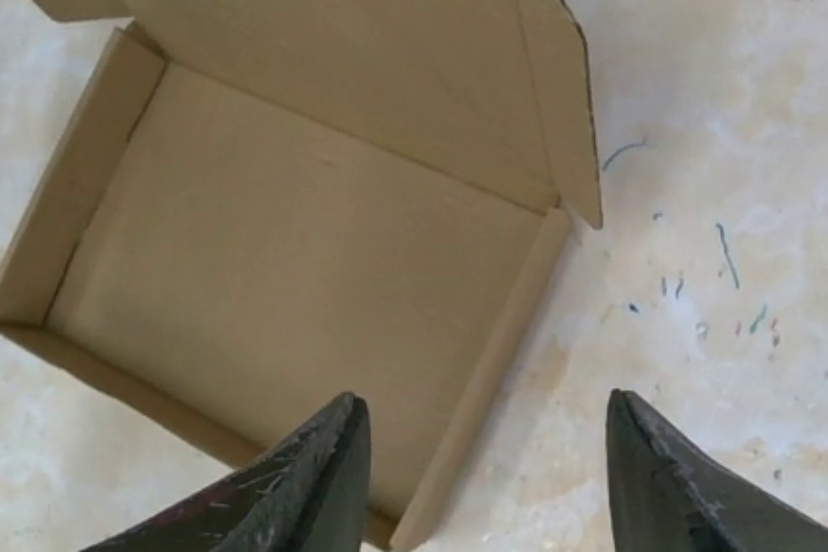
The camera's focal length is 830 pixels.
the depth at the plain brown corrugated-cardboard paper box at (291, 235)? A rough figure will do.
34 centimetres
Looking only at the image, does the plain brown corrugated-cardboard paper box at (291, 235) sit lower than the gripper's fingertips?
no
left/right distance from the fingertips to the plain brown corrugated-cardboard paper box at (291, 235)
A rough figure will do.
8 centimetres left
